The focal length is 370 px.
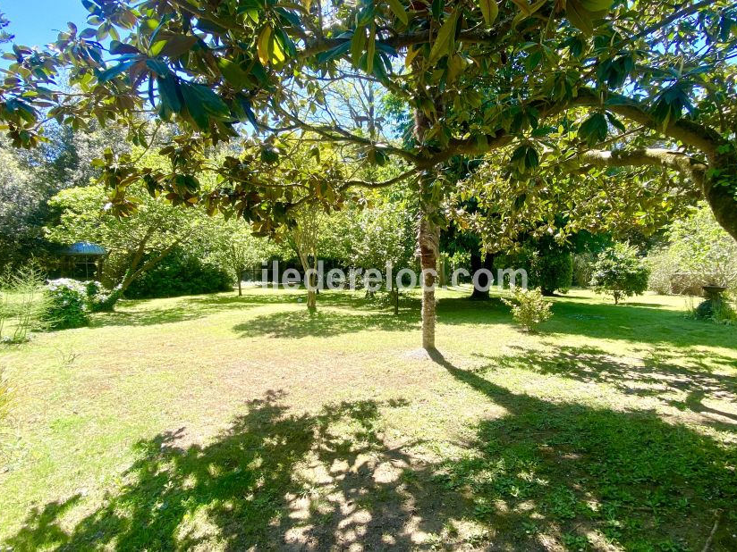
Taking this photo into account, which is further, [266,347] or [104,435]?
[266,347]

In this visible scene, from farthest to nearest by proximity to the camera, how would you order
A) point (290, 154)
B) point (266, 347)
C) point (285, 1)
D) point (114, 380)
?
1. point (266, 347)
2. point (114, 380)
3. point (290, 154)
4. point (285, 1)

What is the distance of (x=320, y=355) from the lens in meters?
7.26

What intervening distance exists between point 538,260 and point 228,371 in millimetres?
13757

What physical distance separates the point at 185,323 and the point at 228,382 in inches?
258

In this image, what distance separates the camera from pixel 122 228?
44.7 feet

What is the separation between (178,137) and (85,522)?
123 inches

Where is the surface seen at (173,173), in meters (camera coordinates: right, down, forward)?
(-1.72, -0.91, 3.45)

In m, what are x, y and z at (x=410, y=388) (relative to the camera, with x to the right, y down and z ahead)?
(0.62, 1.60, 5.27)

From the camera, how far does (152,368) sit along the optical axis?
260 inches

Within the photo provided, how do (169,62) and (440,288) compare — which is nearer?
(169,62)

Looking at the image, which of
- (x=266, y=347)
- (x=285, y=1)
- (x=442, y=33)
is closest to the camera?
(x=442, y=33)

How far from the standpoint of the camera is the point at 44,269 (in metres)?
19.2

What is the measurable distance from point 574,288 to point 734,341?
19192 mm

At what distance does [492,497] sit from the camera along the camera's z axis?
2.72 m

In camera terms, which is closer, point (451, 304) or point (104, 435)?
point (104, 435)

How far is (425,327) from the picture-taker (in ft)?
22.3

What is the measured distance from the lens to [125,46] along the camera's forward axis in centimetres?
162

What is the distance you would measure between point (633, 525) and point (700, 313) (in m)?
12.3

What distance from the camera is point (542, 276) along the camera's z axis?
655 inches

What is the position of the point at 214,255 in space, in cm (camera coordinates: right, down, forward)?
(-872, -121, 2210)

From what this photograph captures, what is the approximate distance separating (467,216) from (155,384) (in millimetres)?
6036

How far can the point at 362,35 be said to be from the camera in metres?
1.40
